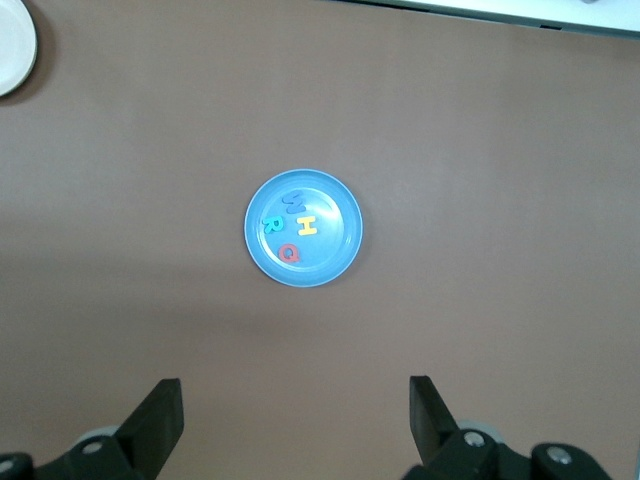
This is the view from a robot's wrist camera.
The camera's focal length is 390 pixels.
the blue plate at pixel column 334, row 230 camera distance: 66.8 centimetres
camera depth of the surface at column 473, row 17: 65.9 centimetres
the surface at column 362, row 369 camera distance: 68.4 centimetres
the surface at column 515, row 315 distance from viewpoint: 68.2 centimetres
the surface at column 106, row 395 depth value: 68.3 centimetres
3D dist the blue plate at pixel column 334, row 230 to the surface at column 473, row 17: 43.8 centimetres
